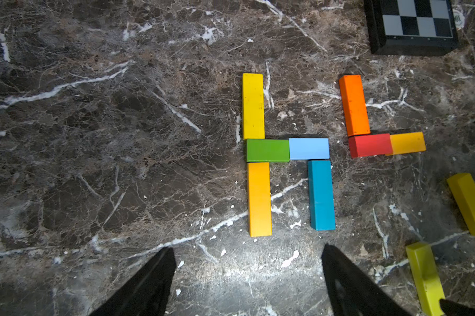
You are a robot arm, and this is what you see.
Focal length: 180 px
Which way must you shift to be aligned with the h-shaped block group at [267, 151]: left or right? Tell me briefly.
right
If we only count the gripper's forward direction, how far is the h-shaped block group at [267, 151] from the fingertips? Tell me briefly.
Around 6.2 inches to go.
